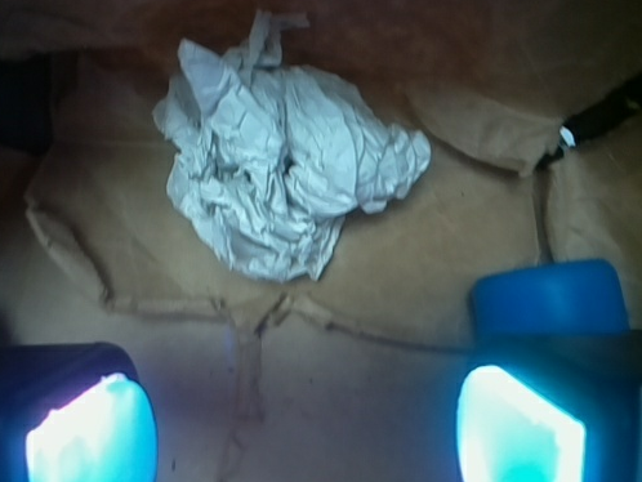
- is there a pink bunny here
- No
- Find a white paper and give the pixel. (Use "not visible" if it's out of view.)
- [288, 166]
